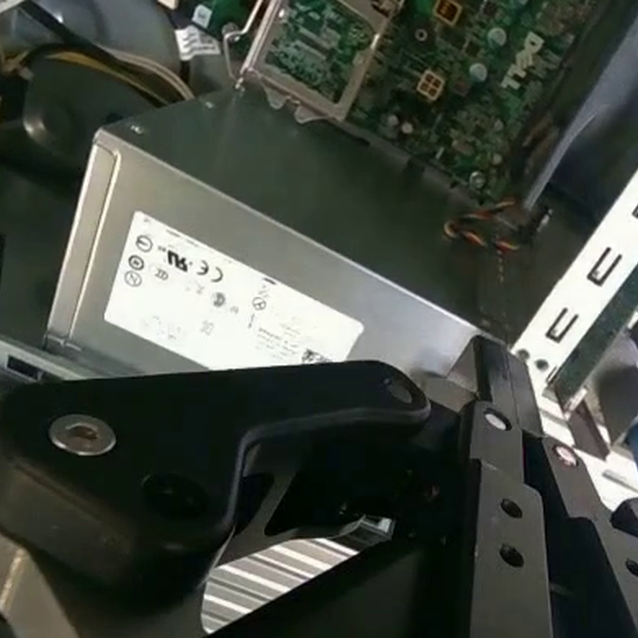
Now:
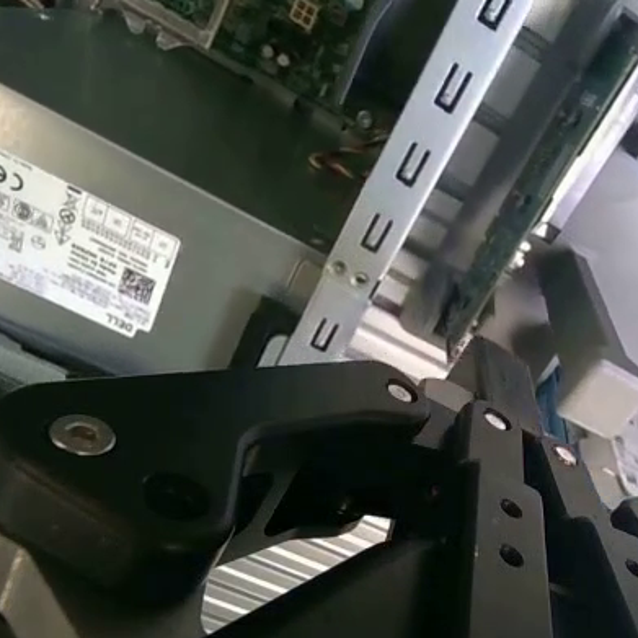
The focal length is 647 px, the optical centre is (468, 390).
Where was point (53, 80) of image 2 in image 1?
[245, 177]
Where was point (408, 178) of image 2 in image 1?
[598, 278]
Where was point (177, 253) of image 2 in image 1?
[357, 336]
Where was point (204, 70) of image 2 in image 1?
[328, 137]
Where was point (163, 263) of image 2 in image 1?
[343, 345]
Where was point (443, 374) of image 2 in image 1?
hidden
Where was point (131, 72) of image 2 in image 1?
[289, 154]
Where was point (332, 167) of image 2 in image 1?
[465, 235]
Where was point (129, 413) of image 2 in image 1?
on the gripper
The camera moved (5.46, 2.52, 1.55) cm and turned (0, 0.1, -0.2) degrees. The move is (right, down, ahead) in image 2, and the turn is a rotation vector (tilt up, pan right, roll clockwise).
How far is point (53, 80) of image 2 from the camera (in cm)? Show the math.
In image 1: (245, 177)
Lens distortion: too large to triangulate
Depth by eye ≈ 19.8 cm
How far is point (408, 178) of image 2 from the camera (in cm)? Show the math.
In image 1: (598, 278)
Lens distortion: small
With the camera's turn undone = (598, 278) rotated by (0, -0.1, 0.2) degrees = (597, 278)
Parallax in x = 597 - 408 = 189 px
Pixels from centre = 597 - 468 = 129 px
Depth = (focal length × move right - pixels from centre × move ahead) / parallax = (647 × 5.46 - 129 × 1.55) / 189 = (3532.62 - 199.95) / 189 = 3332.67 / 189 = 17.6 cm
